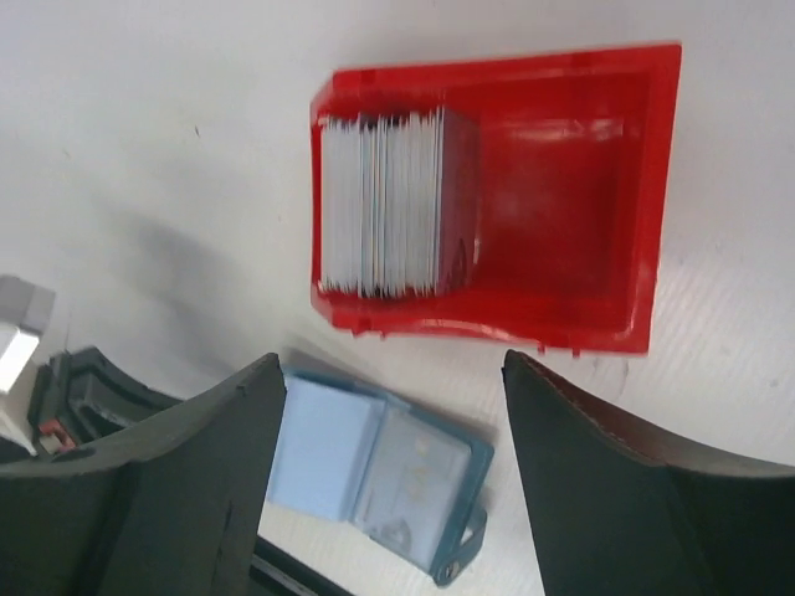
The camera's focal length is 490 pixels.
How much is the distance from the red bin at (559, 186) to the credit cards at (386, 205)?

Around 10.0 centimeters, point to point.

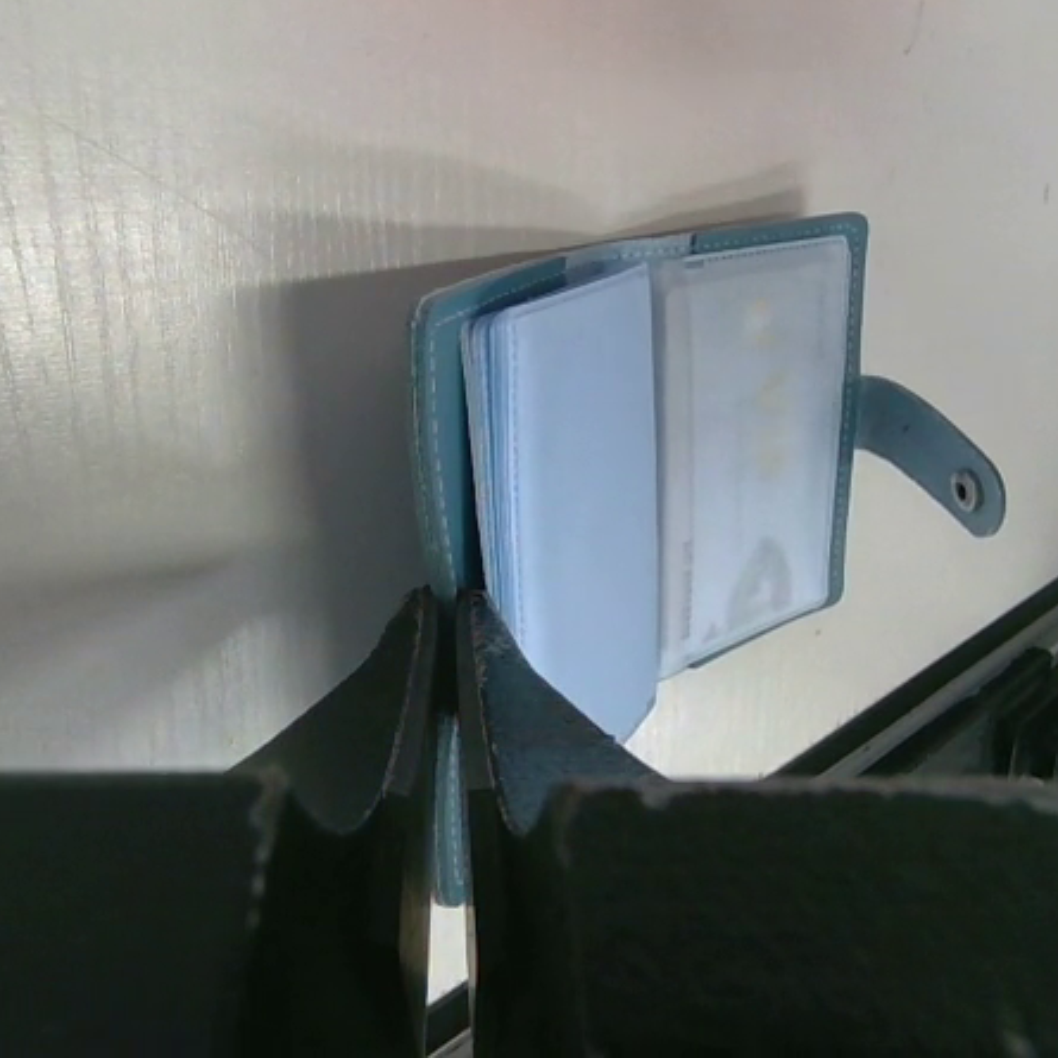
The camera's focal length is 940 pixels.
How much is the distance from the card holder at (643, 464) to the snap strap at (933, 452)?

Around 9.0 centimeters, point to point.

